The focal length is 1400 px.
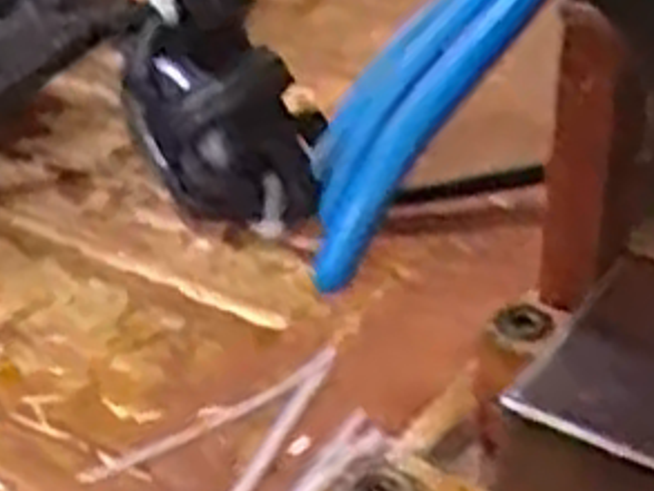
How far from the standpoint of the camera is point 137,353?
47.0 centimetres

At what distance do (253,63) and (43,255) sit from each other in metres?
0.105

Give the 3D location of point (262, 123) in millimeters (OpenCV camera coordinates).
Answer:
(-24, -44, 509)

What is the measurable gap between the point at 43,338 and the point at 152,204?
0.277 ft

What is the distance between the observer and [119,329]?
18.89 inches

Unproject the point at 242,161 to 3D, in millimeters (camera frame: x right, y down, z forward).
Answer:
(-31, -30, 509)

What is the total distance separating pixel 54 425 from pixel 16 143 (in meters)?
0.166

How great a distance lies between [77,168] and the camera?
56.1 centimetres

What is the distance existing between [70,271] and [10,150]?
0.293 feet

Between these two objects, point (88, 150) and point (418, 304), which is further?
point (88, 150)

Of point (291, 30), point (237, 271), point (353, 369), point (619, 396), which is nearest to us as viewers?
point (619, 396)

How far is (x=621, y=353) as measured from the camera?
0.270 m

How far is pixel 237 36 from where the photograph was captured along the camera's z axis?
1.623 feet

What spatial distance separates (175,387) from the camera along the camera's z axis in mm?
457

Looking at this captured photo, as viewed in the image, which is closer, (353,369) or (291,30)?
(353,369)

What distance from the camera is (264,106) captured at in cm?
50.7

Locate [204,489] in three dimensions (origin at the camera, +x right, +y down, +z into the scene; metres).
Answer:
(-0.037, 0.073, 0.416)

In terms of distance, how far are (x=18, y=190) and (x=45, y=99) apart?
4.9 cm

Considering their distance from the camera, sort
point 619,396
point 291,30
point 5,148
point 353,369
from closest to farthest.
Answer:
1. point 619,396
2. point 353,369
3. point 5,148
4. point 291,30

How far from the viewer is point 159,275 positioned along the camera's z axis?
50.2 centimetres

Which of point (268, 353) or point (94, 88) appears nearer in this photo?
point (268, 353)

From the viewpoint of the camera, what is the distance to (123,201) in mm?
537

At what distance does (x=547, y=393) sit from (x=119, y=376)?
222 millimetres
